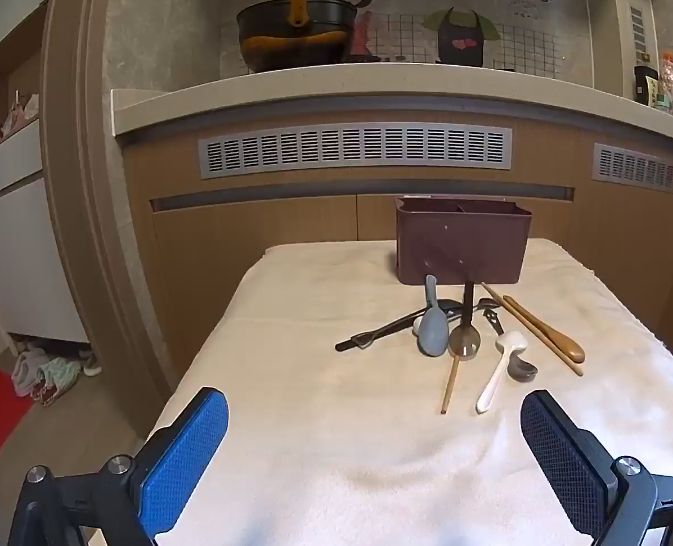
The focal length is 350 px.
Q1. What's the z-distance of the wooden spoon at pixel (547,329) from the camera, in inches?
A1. 12.9

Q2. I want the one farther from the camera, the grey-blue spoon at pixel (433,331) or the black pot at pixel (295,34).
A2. black pot

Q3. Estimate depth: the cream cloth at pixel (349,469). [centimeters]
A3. 21.1

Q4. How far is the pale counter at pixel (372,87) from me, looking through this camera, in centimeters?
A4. 52.0

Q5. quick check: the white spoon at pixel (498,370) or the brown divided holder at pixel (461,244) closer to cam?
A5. white spoon

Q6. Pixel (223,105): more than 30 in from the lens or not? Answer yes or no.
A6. No.

